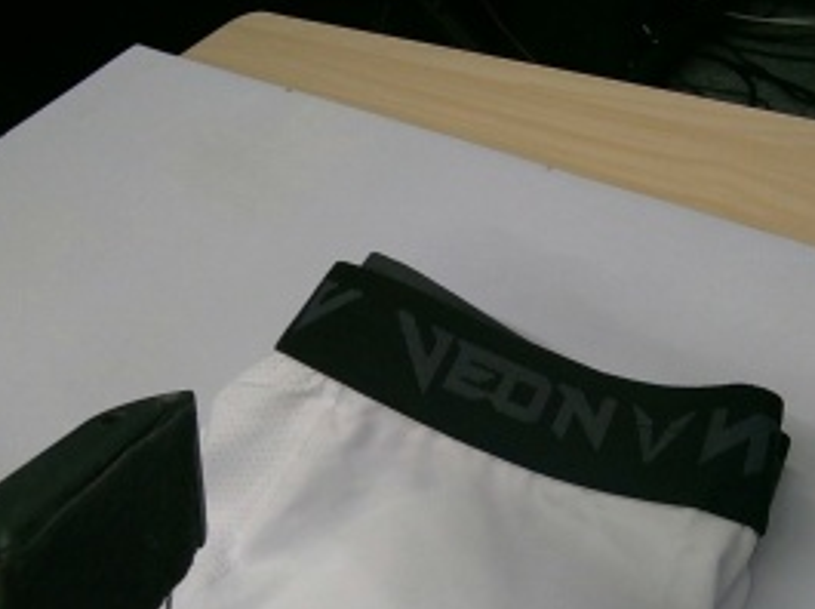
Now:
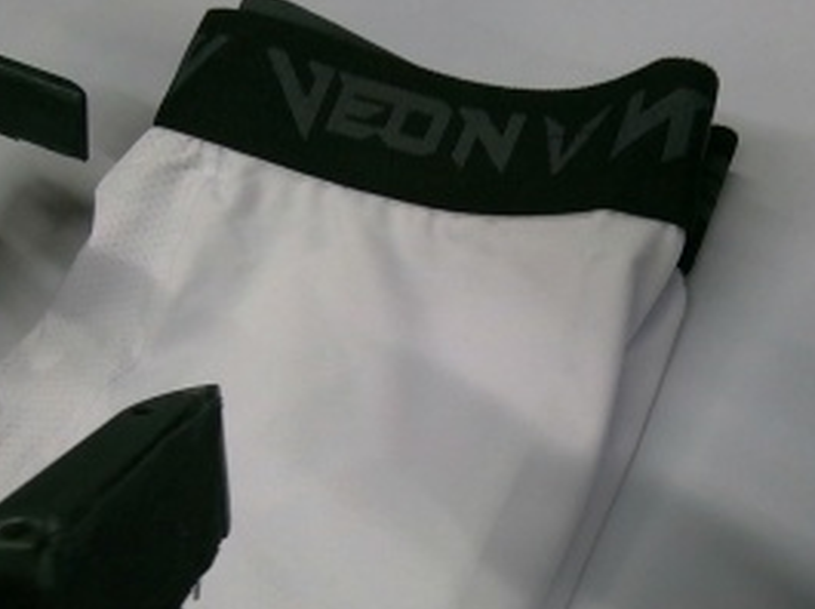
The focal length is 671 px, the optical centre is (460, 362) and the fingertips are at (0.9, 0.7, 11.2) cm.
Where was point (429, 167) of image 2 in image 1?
[531, 434]
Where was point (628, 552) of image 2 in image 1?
out of view
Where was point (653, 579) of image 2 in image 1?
out of view
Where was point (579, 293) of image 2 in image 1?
[670, 578]
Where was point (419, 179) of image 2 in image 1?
[523, 444]
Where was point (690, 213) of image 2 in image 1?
[760, 516]
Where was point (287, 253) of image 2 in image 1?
[395, 489]
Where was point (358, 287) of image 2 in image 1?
[459, 530]
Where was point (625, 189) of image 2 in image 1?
[712, 493]
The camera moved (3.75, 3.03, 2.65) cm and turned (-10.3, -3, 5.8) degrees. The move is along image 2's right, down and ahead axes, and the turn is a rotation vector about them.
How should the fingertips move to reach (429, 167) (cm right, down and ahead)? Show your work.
Same point in image 1: (531, 434)
Lens distortion: small
Corrected for the turn = (531, 434) rotated by (10.3, 3, -5.8) degrees = (567, 304)
Disparity in x = 567 - 429 = 138 px
Pixels from centre = 567 - 460 = 107 px
Depth = (focal length * move right - pixels from centre * move ahead) / disparity = (671 * 3.75 - 107 * 2.65) / 138 = (2516.25 - 283.55) / 138 = 2232.7 / 138 = 16.2 cm
Right of the camera = (x - centre x) * depth / focal length = (429 - 460) * 16.2 / 671 = -0.7 cm
Down from the camera = (y - centre y) * depth / focal length = (167 - 362) * 16.2 / 671 = -4.7 cm
Offset = (right, down, depth) - fingertips = (-0.7, -4.7, 16.2) - (0.9, 0.7, 11.2) = (-1.6, -5.4, 5.0) cm
Between the fingers? no
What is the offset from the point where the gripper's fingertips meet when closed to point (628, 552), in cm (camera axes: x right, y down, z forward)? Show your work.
Same point in image 1: out of view, so can't triangulate
Depth ~ 12.9 cm
Right of the camera = (x - centre x) * depth / focal length = (628 - 460) * 12.9 / 671 = 3.2 cm
Down from the camera = (y - centre y) * depth / focal length = (552 - 362) * 12.9 / 671 = 3.7 cm
Offset = (right, down, depth) - fingertips = (3.2, 3.7, 12.9) - (0.9, 0.7, 11.2) = (2.3, 3.0, 1.7) cm
Between the fingers? no
